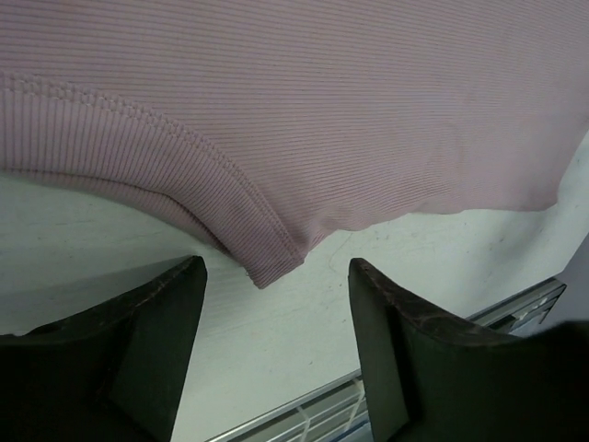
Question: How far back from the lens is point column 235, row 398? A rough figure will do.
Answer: 9 inches

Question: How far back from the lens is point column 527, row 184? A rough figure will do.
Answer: 12 inches

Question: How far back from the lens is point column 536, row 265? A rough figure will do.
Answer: 19 inches

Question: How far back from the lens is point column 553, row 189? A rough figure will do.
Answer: 14 inches

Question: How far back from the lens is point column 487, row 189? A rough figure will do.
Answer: 11 inches

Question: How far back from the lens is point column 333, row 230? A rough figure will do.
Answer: 8 inches

